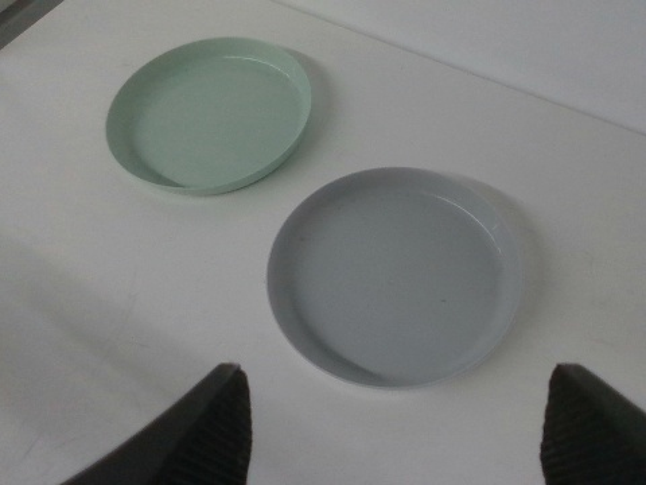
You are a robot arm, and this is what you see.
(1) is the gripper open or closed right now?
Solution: it's open, with its two fingers spread wide apart.
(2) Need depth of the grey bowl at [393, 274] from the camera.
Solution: The grey bowl at [393, 274] sits about 448 millimetres away.
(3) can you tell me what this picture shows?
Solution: two empty round shallow dishes, one pale green and one grey, sit on a white surface, with dark gripper fingers at the bottom edge.
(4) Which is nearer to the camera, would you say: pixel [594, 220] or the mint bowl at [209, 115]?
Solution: It looks like pixel [594, 220] is nearer.
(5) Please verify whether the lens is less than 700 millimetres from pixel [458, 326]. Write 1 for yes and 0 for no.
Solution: 1
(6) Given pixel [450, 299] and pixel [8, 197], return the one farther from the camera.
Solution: It's pixel [8, 197].
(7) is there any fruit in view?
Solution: no, there's no fruit in view.
